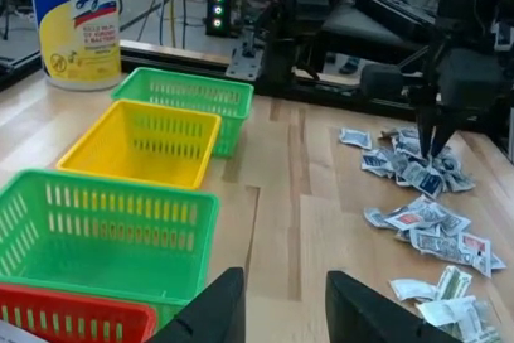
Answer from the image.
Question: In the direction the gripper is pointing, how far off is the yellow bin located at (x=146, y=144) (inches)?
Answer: about 14.1 inches

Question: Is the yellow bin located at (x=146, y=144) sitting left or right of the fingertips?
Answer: left

